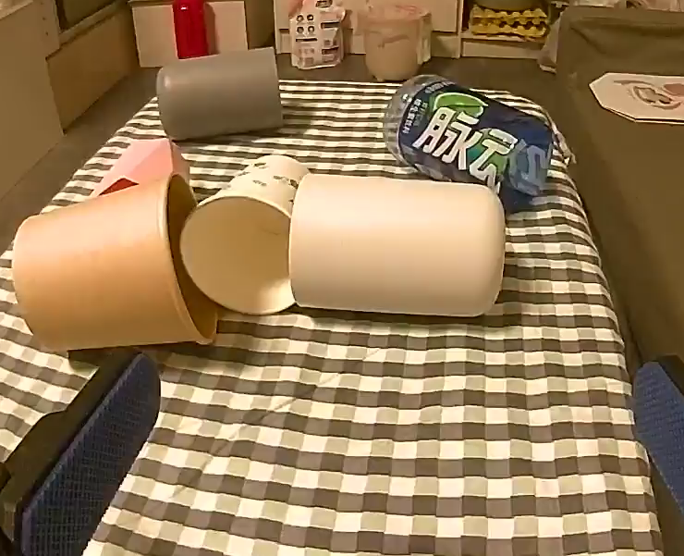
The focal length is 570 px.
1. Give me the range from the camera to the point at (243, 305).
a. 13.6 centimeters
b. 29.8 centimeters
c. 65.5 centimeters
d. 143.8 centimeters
b. 29.8 centimeters
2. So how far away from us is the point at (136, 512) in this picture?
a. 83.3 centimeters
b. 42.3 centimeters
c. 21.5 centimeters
c. 21.5 centimeters
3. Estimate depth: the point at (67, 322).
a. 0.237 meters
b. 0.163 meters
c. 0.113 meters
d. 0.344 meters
a. 0.237 meters
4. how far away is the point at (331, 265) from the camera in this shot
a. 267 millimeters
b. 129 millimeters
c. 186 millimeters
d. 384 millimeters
a. 267 millimeters
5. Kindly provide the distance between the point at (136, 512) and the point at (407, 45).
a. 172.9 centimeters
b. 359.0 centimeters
a. 172.9 centimeters
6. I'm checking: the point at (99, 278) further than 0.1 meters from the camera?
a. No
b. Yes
b. Yes
